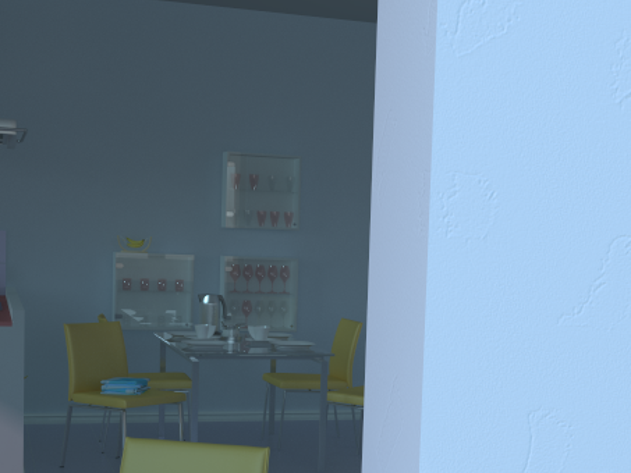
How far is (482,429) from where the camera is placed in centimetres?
124

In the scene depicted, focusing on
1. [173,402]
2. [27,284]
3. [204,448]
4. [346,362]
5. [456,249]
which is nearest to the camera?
[456,249]

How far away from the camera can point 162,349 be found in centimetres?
705

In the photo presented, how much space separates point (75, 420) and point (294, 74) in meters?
2.47

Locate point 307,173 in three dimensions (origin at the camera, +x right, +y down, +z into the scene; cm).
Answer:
(-5, -39, 778)

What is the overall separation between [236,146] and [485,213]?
21.3 feet

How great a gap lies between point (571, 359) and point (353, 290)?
6601 mm

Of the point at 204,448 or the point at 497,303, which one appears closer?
the point at 497,303

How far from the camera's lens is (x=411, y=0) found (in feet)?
4.26

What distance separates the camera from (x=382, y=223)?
137 cm

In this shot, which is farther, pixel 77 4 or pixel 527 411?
pixel 77 4

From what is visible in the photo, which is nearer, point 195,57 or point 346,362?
point 346,362

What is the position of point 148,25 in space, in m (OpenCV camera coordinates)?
(-0.96, -1.22, 7.54)

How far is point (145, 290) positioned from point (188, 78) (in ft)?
4.23

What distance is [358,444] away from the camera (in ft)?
21.5

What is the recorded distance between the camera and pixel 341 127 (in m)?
7.83

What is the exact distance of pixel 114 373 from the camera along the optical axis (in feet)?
20.5

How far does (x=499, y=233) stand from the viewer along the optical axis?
124 cm

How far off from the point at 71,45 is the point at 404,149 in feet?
20.9

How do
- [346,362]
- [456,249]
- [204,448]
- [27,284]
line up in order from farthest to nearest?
[27,284]
[346,362]
[204,448]
[456,249]

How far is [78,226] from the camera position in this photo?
745cm

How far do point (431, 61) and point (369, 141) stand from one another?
666cm

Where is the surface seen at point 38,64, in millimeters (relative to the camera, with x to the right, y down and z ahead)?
(-1560, -964, 7389)
